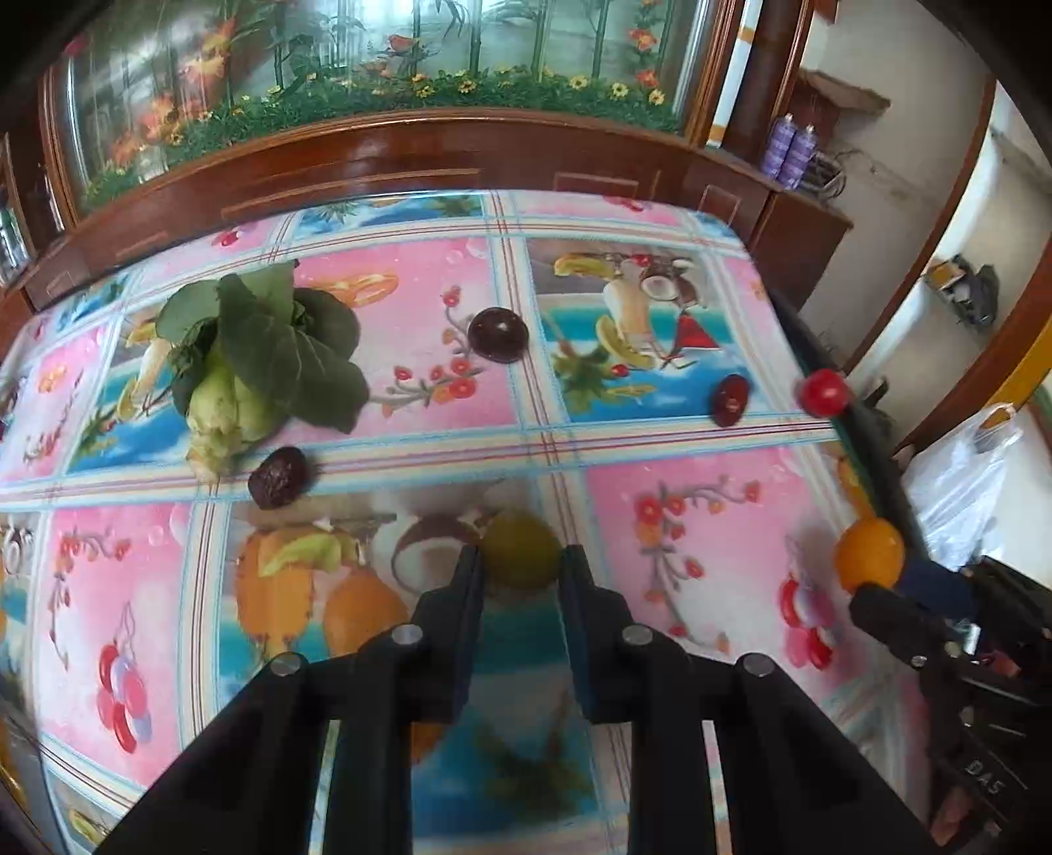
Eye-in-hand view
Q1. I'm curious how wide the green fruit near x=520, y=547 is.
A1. 2.4cm

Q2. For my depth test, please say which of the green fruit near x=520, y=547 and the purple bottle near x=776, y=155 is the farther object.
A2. That would be the purple bottle.

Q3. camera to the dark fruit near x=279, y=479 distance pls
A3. It's 12.8cm away.

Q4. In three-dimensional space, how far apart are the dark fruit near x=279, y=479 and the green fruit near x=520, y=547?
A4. roughly 9.0cm

